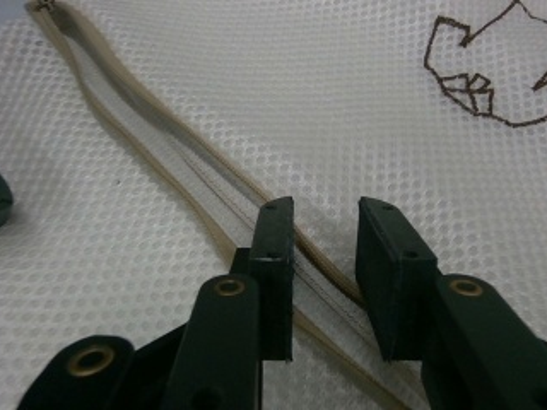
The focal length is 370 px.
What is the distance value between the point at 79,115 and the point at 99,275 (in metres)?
0.057

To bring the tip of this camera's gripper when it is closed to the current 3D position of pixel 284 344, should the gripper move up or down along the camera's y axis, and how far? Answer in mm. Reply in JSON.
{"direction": "down", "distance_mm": 21}

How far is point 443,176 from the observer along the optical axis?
0.123 meters

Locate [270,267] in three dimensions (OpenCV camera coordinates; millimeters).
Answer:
(0, 12, 70)

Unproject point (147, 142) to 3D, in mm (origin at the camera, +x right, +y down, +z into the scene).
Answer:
(-37, -19, 113)

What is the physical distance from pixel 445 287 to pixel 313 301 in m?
0.035

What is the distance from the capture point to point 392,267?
70 millimetres

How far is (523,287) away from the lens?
92mm

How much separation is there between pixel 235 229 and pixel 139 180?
0.032 meters

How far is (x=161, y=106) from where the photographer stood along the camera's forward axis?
11.4cm

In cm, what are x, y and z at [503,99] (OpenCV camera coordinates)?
(8.6, -3.9, 13.3)

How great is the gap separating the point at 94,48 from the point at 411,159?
12.4 cm

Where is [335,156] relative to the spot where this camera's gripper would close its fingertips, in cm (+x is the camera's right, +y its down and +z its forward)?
(0.5, -2.2, 1.0)

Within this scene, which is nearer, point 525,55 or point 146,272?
point 146,272

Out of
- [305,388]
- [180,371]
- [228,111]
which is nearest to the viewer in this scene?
[180,371]

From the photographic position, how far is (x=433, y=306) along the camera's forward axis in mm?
66

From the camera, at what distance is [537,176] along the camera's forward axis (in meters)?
0.122

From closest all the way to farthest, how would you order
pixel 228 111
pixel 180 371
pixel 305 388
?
pixel 180 371
pixel 305 388
pixel 228 111

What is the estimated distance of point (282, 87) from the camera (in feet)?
0.450

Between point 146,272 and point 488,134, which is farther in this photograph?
point 488,134

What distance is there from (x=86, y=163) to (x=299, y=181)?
63 millimetres

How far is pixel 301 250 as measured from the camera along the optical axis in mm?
96

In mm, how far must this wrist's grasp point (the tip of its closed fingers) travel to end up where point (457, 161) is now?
55

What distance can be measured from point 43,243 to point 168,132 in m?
0.045

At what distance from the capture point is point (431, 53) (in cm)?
14.3

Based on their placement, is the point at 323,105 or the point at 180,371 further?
the point at 323,105

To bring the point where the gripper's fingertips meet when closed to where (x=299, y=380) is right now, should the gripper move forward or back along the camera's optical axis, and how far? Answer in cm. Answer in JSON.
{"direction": "back", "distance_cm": 2.8}
